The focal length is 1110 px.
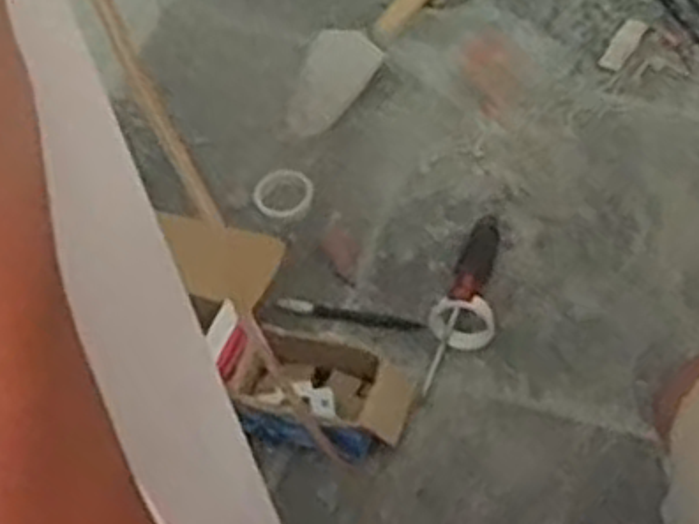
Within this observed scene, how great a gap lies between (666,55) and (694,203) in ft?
0.697

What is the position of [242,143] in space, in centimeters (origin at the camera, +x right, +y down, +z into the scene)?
(-12.0, -13.3, 124.5)

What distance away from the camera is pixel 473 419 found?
1004 millimetres

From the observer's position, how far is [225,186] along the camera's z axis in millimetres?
1181

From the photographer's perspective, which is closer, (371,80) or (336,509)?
(336,509)

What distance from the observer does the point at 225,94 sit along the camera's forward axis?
128.2 centimetres

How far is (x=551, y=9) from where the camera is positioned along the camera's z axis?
4.279ft

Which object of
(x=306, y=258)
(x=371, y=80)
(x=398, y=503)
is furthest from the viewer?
(x=371, y=80)

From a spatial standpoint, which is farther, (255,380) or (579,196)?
(579,196)

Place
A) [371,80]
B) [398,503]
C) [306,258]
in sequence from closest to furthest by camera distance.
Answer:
[398,503], [306,258], [371,80]

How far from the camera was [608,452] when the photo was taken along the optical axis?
3.180ft

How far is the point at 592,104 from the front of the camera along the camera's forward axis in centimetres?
120.8

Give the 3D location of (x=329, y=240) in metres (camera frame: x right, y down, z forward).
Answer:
(-0.020, -0.021, 1.110)

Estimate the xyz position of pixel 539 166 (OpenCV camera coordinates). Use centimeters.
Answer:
(20.2, -10.1, 116.9)

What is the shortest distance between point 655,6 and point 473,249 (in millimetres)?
425

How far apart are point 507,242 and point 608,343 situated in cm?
14.6

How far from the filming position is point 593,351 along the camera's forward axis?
3.377ft

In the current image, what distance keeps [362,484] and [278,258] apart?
0.753 feet

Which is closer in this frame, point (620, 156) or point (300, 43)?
point (620, 156)

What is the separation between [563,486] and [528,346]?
0.139 metres

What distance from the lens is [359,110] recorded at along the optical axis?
123.5 cm

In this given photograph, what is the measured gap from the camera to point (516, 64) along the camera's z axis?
4.130 feet

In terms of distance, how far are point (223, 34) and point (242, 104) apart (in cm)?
10.6
